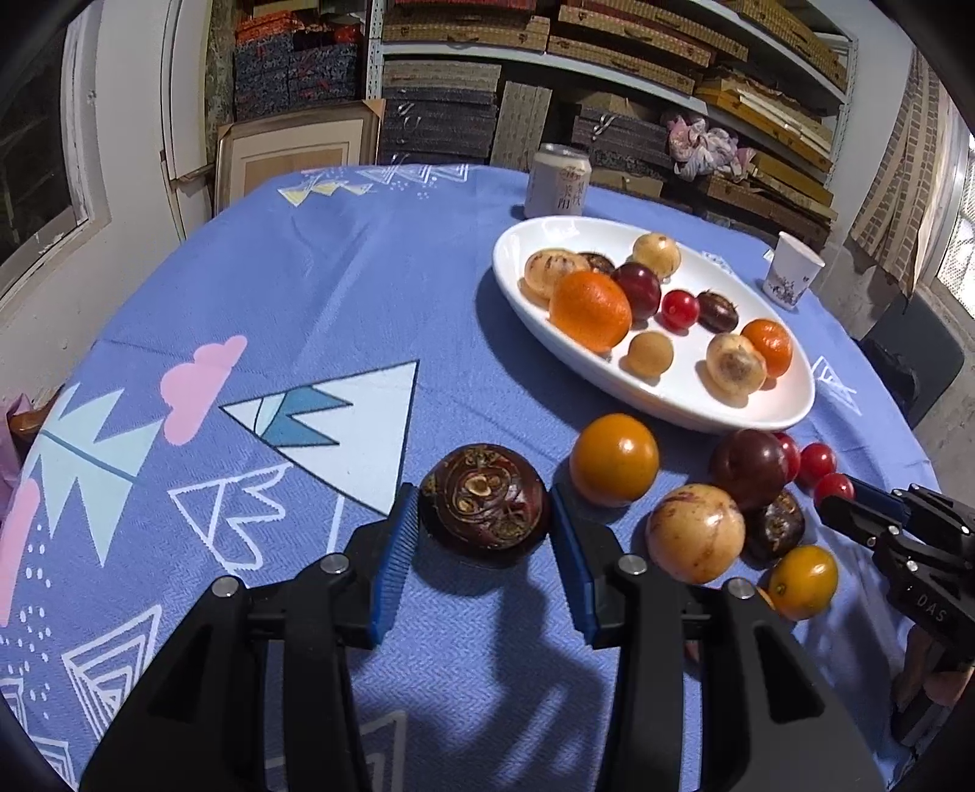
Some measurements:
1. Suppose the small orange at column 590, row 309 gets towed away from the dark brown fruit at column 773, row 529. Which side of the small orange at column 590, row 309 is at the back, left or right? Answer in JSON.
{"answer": "right"}
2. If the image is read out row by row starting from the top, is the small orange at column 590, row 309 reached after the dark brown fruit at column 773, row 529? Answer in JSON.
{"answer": "no"}
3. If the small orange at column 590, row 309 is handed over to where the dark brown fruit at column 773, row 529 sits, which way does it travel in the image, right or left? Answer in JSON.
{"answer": "right"}
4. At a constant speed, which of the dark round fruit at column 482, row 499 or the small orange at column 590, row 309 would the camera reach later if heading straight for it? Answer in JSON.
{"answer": "the small orange"}
